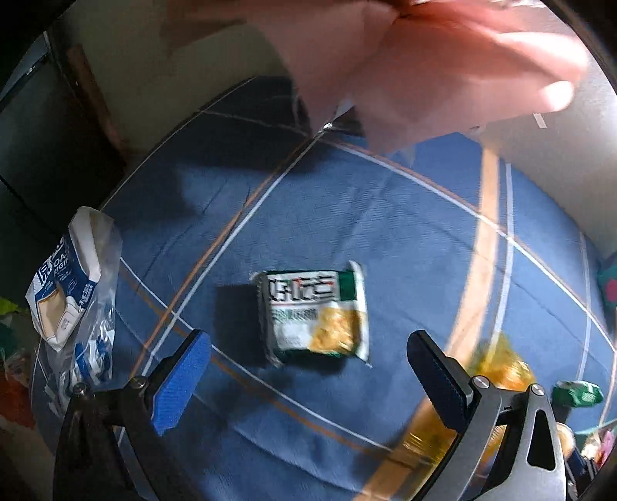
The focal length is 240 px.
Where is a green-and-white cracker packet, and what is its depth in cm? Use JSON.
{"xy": [316, 312], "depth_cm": 13.7}
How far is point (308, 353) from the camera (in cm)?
13.3
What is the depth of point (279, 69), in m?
0.301
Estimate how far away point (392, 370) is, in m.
0.144
